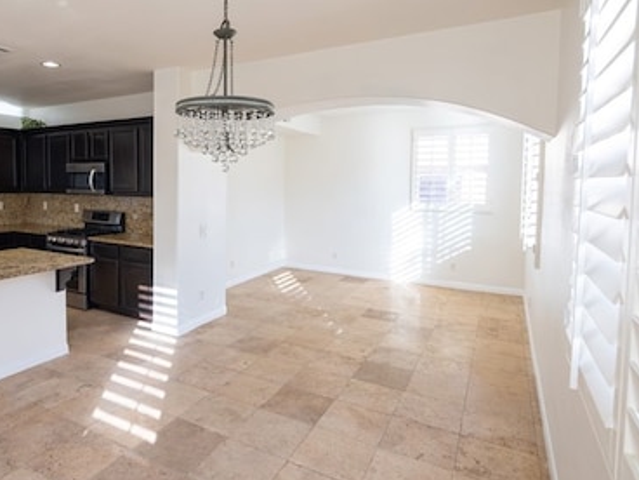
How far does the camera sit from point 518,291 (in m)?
6.82

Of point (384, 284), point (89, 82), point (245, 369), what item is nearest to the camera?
point (245, 369)

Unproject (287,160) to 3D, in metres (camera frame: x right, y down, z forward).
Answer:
(-0.65, -1.47, 8.01)

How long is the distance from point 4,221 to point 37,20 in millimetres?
4350

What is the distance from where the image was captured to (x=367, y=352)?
448 cm

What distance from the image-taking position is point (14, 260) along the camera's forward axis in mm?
3314

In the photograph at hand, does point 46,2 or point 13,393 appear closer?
point 46,2

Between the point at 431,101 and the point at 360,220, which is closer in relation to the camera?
the point at 431,101

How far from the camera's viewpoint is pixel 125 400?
316 centimetres

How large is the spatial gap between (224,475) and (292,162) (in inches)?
240

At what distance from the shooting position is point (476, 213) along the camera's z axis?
692 centimetres

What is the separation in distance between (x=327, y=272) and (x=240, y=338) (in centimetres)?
346

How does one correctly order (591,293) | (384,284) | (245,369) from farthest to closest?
(384,284)
(245,369)
(591,293)

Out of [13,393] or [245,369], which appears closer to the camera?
[13,393]

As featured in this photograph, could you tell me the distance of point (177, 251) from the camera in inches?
173

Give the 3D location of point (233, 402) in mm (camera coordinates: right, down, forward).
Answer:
(-668, 1191, 3317)

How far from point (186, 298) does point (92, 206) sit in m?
2.34

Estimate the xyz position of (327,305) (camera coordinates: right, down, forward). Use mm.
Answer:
(36, 826, 5970)

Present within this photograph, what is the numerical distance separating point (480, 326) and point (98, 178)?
4.82m

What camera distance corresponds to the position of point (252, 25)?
123 inches

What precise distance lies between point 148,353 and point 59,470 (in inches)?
63.9

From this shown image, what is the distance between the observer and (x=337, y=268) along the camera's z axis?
310 inches

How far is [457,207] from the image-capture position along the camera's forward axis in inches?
276
